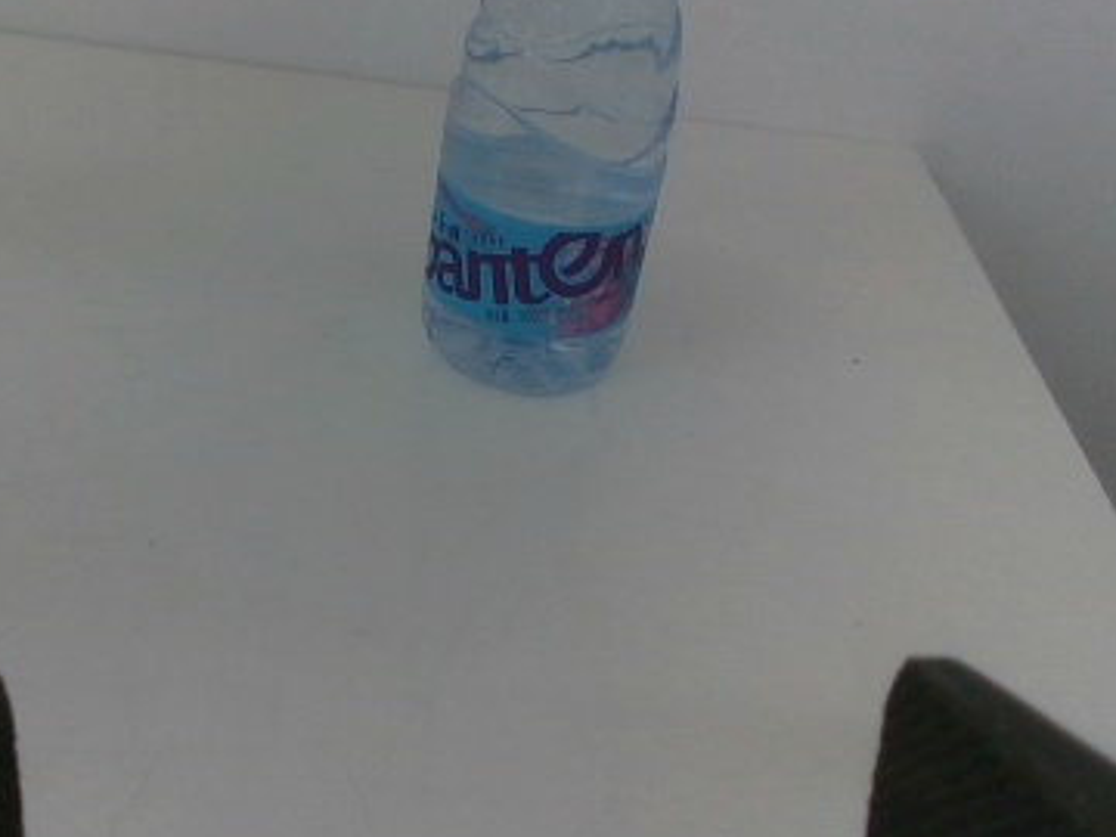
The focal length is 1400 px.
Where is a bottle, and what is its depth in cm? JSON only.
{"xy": [562, 100], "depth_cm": 38.4}
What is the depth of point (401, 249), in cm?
50.0
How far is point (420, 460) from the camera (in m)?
0.40
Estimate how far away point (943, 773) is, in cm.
10.4
